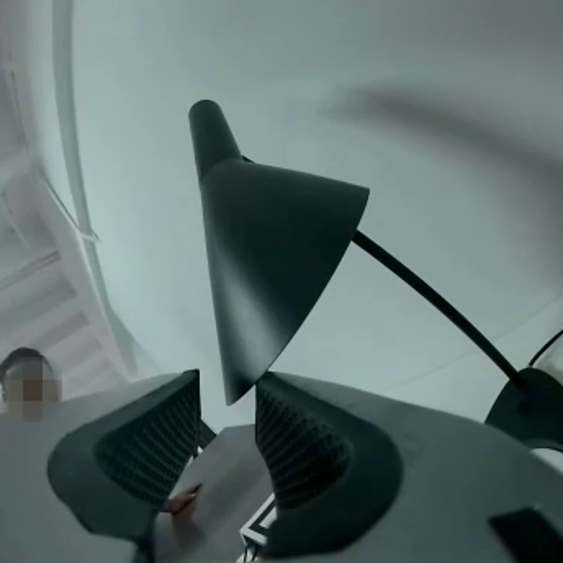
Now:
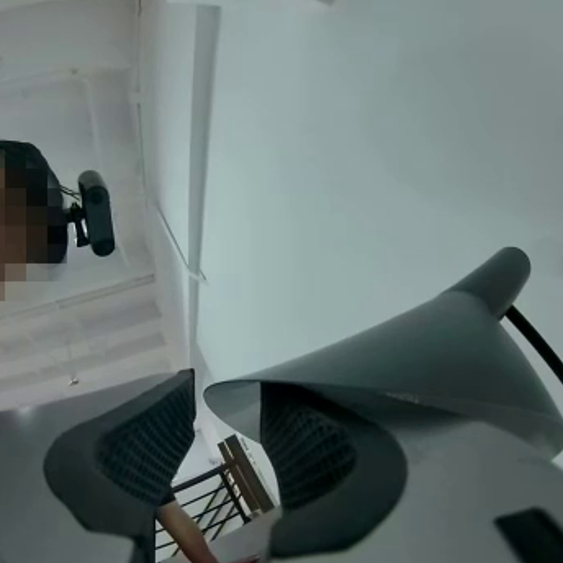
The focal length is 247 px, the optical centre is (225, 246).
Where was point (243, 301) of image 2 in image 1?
[128, 246]
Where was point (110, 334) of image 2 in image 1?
[29, 324]
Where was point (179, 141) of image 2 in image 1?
[49, 103]
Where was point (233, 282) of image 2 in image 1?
[117, 230]
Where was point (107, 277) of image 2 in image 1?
[10, 263]
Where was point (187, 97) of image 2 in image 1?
[49, 58]
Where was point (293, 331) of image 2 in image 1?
[167, 257]
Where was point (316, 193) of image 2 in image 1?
[151, 125]
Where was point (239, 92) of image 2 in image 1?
[91, 48]
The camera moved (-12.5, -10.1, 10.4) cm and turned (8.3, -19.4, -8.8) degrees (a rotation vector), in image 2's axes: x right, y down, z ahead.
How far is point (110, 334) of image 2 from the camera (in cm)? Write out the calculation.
Same point in image 1: (29, 324)
Lens distortion: too large to triangulate
Depth ≈ 330.7 cm
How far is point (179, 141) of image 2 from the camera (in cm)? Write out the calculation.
Same point in image 1: (49, 103)
Lens distortion: too large to triangulate
Depth ≈ 97.0 cm
